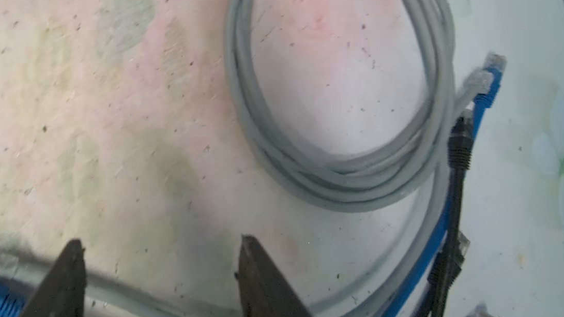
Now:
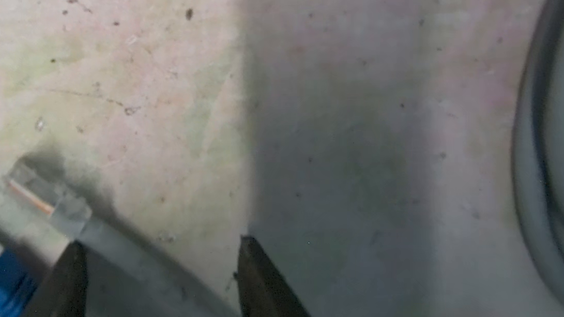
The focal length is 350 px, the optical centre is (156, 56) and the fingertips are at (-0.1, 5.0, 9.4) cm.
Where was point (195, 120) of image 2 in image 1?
[65, 182]
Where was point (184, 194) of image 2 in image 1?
[73, 226]
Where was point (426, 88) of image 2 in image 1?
[184, 117]
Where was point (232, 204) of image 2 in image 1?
[102, 220]
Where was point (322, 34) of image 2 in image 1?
[119, 111]
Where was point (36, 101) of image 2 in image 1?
out of view
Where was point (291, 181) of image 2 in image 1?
[131, 194]
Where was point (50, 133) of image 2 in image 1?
out of view
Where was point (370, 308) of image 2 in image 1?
[203, 247]
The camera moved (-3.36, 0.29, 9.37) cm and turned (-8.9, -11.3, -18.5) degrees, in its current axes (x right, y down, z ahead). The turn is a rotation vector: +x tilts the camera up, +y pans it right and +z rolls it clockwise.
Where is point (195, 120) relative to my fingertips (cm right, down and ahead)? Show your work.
Match in image 1: (65, 182)
Lens distortion: small
Without the rotation = (65, 182) rotated by (8.9, 11.3, 18.5) degrees = (113, 99)
Disparity in x = 113 - 195 = -82 px
Pixels from centre = 113 - 156 = -43 px
Depth = (focal length · move right - pixels from centre · move ahead) / disparity = (350 · (-3.36) - (-43) · 9.37) / (-82) = (-1176 - (-402.91)) / (-82) = -773.09 / (-82) = 9.4 cm
Right of the camera = (x - centre x) · depth / focal length = (195 - 156) · 9.4 / 350 = 1.0 cm
Down from the camera = (y - centre y) · depth / focal length = (120 - 56) · 9.4 / 350 = 1.7 cm
Offset = (right, down, depth) - fingertips = (1.0, 1.7, 9.4) - (-0.1, 5.0, 9.4) = (1.1, -3.3, 0.0) cm
Would the fingertips close on that exact spot? no
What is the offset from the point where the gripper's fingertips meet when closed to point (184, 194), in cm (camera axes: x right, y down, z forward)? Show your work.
Match in image 1: (73, 226)
Lens distortion: small
Without the rotation = (73, 226) rotated by (8.9, 11.3, 18.5) degrees = (108, 138)
Disparity in x = 108 - 184 = -76 px
Pixels from centre = 108 - 156 = -48 px
Depth = (focal length · move right - pixels from centre · move ahead) / disparity = (350 · (-3.36) - (-48) · 9.37) / (-76) = (-1176 - (-449.76)) / (-76) = -726.24 / (-76) = 9.6 cm
Right of the camera ≈ 0.8 cm
Down from the camera ≈ 3.5 cm
Offset = (right, down, depth) - fingertips = (0.8, 3.5, 9.6) - (-0.1, 5.0, 9.4) = (0.9, -1.5, 0.2) cm
Would the fingertips close on that exact spot? maybe
